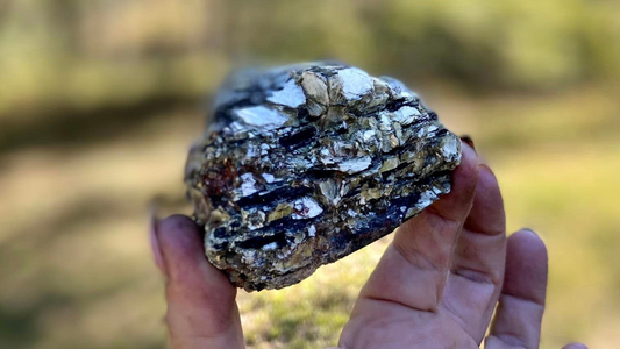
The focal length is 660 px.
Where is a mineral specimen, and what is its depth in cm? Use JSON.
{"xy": [311, 170], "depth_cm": 19.1}
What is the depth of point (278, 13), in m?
0.267
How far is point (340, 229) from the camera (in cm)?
19.7
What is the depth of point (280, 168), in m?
0.188
